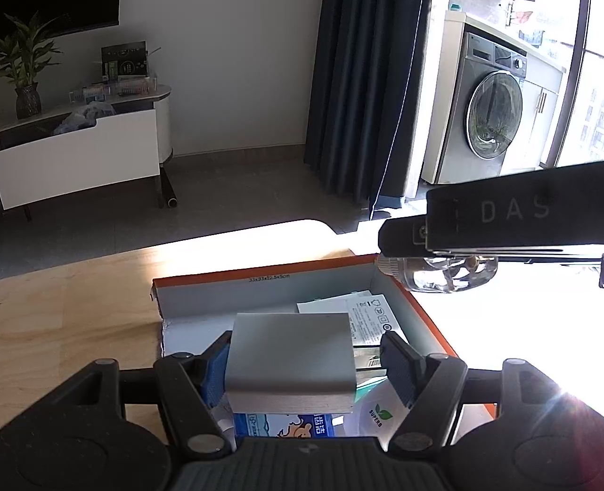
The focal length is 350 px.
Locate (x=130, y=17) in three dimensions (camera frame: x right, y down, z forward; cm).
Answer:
(-68.5, -91.3, 106.7)

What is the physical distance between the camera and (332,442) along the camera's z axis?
6.0cm

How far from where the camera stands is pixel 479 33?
129.9cm

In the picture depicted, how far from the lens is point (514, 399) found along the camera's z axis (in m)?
0.067

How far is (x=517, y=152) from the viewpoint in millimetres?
1914

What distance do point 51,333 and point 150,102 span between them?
3.215ft

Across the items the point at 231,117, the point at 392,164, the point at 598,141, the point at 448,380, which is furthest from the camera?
the point at 598,141

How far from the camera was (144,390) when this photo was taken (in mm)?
88

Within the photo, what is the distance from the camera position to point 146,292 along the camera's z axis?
339mm

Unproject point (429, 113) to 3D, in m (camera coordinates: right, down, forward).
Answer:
(0.506, -0.534, 1.284)

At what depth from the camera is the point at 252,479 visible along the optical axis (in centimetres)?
4.9

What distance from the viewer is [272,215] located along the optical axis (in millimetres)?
1289

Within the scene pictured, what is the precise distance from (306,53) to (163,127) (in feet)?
2.536

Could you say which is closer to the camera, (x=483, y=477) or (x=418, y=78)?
(x=483, y=477)

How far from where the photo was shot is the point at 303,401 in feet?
0.389

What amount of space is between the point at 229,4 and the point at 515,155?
1.862 meters

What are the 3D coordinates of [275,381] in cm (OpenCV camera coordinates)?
(-0.9, 4.7, 11.7)

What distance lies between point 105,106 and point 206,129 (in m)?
0.602

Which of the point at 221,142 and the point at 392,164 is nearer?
the point at 392,164

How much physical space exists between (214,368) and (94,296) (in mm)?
288

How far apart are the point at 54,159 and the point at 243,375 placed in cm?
110.1

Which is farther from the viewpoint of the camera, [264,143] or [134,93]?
[264,143]

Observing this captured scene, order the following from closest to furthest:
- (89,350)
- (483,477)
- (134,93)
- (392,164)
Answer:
(483,477) < (89,350) < (134,93) < (392,164)
